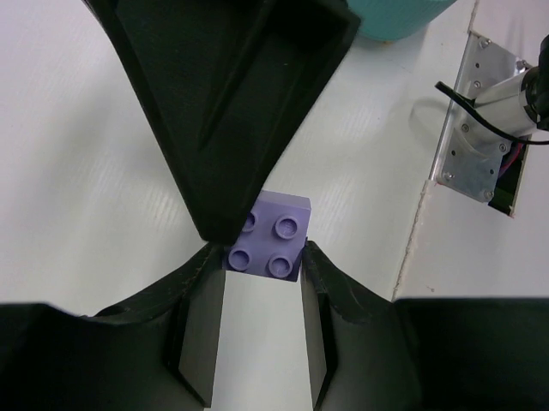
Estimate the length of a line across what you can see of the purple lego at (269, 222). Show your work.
Physical size ≈ 3.3 cm
Opposite edges: (259, 275), (276, 192)
Size in pixels = √((276 - 259)² + (275 - 192)²) = 85 px
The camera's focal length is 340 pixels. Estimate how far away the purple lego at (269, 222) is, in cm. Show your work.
Depth = focal length · physical size / size in pixels = 340 · 3.3 / 85 = 13.2 cm
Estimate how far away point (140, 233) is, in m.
0.31
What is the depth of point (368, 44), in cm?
38.8
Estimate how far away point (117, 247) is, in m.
0.31
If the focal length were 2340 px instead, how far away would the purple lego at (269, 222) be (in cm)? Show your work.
Depth = focal length · physical size / size in pixels = 2340 · 3.3 / 85 = 90.8 cm
